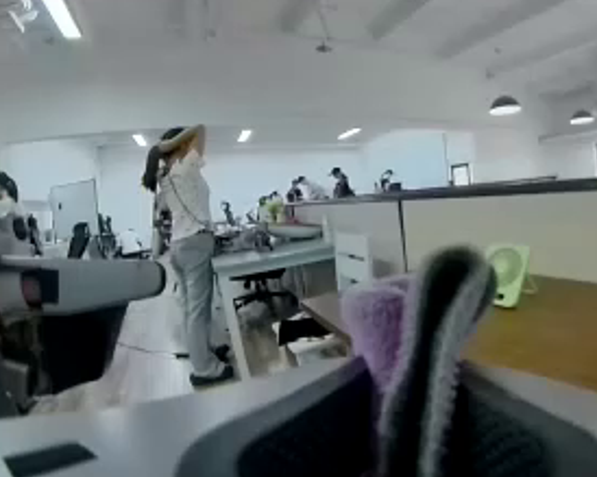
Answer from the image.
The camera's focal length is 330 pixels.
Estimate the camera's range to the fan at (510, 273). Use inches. 26.7 in
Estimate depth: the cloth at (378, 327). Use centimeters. 9.9 cm
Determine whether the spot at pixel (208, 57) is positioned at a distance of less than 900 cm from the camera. yes
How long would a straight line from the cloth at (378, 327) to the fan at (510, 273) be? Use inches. 29.7 in
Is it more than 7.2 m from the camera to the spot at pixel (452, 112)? no
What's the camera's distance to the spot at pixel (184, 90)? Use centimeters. 447.4 cm
